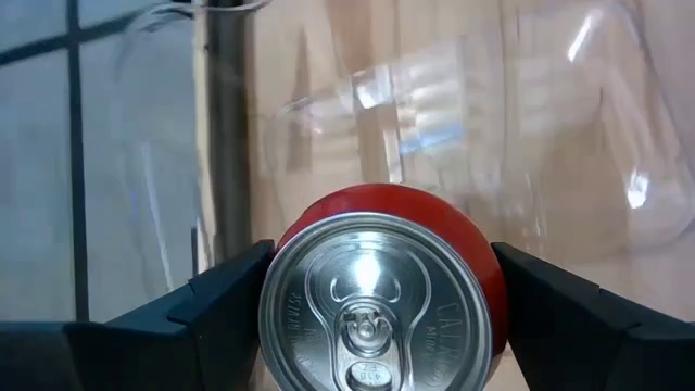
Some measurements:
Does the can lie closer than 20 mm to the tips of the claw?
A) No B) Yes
A
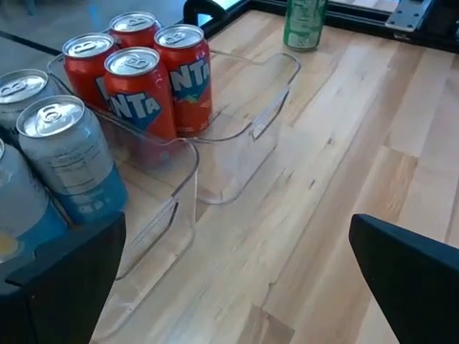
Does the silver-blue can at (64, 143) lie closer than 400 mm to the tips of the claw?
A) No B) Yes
B
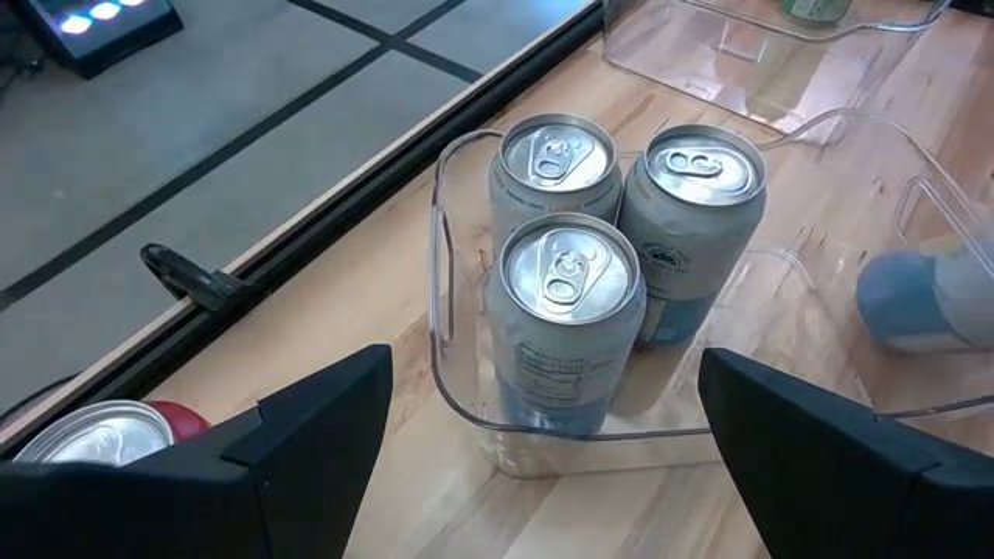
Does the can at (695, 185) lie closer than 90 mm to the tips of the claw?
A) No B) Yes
A
